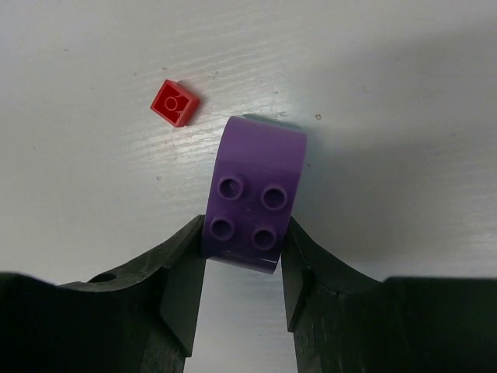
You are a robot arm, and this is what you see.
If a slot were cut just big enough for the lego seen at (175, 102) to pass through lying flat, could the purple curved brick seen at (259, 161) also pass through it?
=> no
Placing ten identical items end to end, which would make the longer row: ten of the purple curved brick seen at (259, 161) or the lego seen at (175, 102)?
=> the purple curved brick
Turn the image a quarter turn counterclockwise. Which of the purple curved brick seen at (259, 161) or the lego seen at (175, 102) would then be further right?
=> the purple curved brick
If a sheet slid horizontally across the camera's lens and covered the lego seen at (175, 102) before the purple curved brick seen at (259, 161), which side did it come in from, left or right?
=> left
